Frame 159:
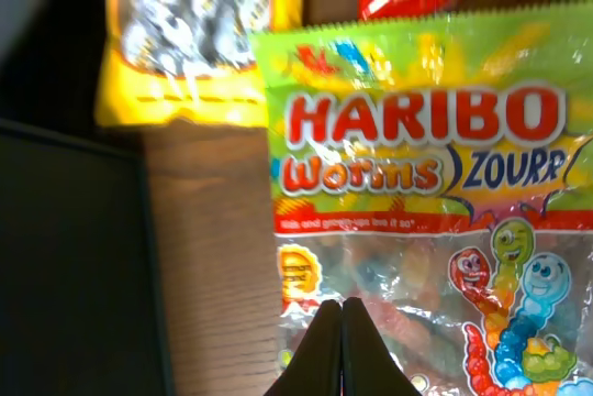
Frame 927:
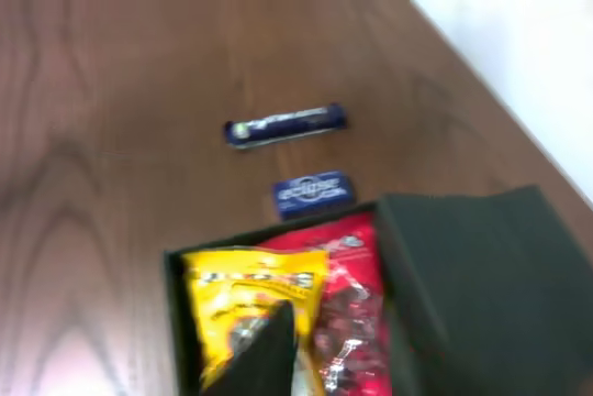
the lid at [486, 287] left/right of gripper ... Right.
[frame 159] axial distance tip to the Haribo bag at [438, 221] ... 5.3 cm.
